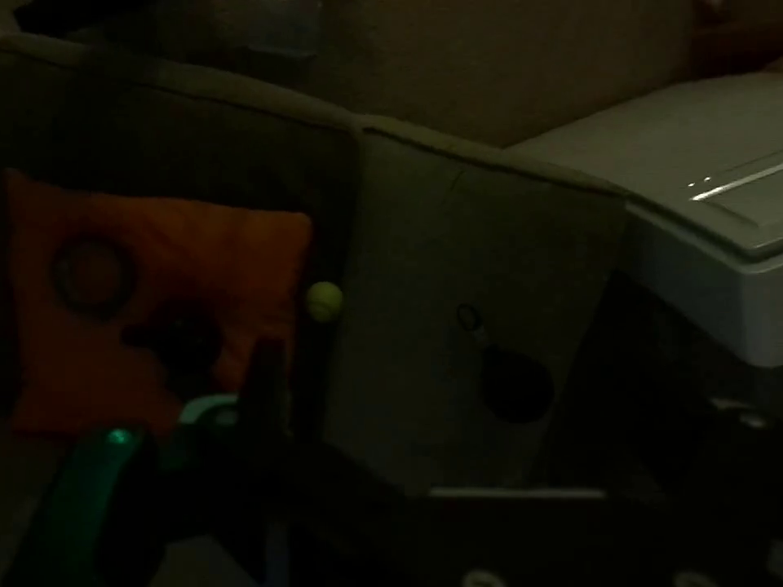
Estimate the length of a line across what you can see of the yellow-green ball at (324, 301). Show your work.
Real span ≈ 5.8 cm
Endpoints: (324, 282), (324, 322)
Span in the image = 322 - 282 = 40 px
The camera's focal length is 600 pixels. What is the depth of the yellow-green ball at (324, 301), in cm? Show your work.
Depth = focal length × real span / span in the image = 600 × 5.8 / 40 = 87.0 cm
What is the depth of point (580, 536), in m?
0.088
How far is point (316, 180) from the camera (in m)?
0.862
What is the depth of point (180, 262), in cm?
80.6
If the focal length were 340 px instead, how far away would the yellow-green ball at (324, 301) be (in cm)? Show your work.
Depth = focal length × real span / span in the image = 340 × 5.8 / 40 = 49.3 cm
